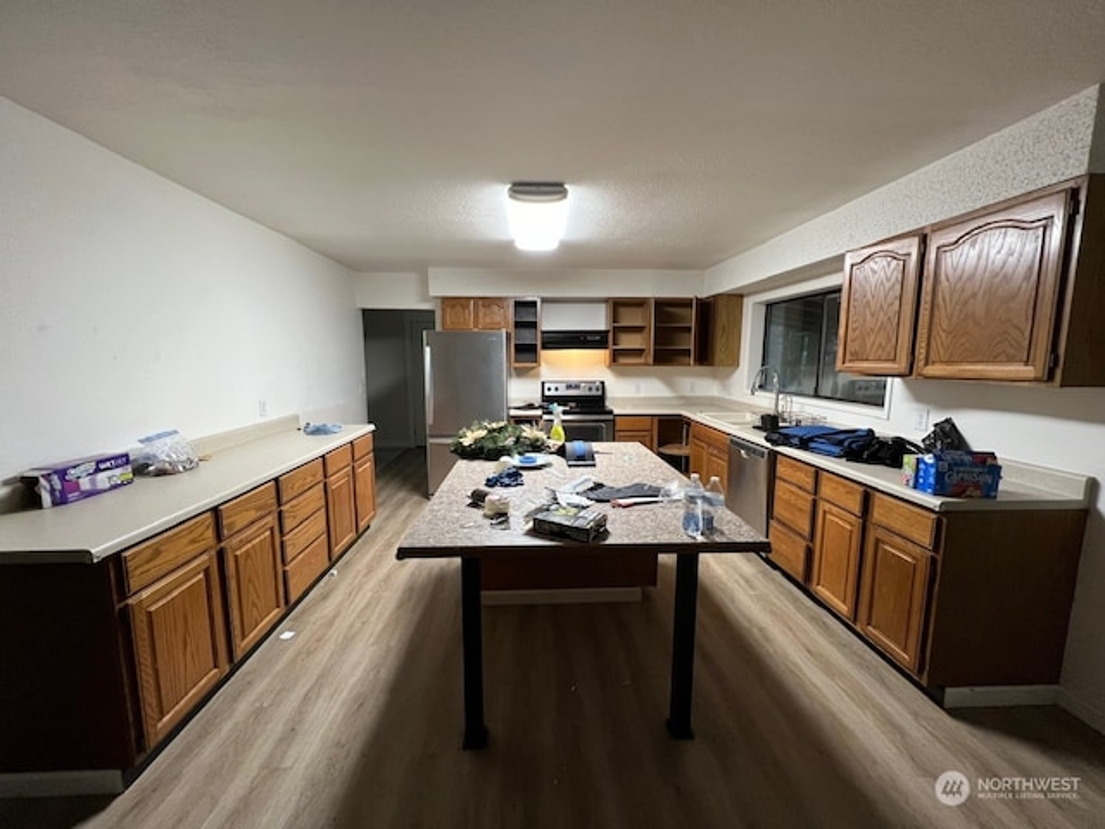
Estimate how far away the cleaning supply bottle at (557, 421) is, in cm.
280.9
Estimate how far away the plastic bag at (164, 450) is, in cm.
216.6
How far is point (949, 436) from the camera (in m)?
2.217
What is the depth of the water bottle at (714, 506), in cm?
158.2
